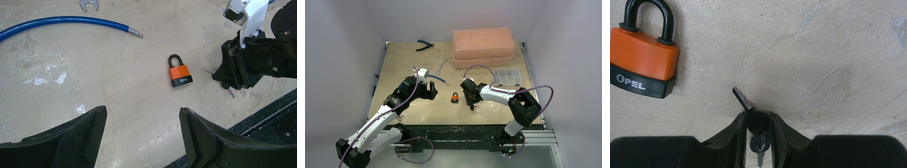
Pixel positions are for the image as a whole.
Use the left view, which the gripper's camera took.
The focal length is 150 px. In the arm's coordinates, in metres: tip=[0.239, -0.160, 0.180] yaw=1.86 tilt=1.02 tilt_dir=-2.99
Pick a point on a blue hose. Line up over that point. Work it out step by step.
Blue hose: at (67, 21)
Where the gripper would land: (127, 110)
Offset right in the image ≈ -0.126 m
Offset up in the image ≈ 0.172 m
Image right, in the arm's axes = (cos(yaw), sin(yaw)) = (cos(1.86), sin(1.86)) = (-0.285, 0.958)
Image up, in the arm's axes = (-sin(yaw), cos(yaw)) = (-0.958, -0.285)
Move = offset right · image right + offset up · image up = -0.126 · (-0.285, 0.958) + 0.172 · (-0.958, -0.285) = (-0.129, -0.170) m
New position = tip + move = (0.239, -0.160) + (-0.129, -0.170) = (0.110, -0.330) m
Distance to move = √((-0.129)² + (-0.170)²) = 0.213 m
Already lined up (within 0.02 m)? 0.213 ≥ 0.02, so no
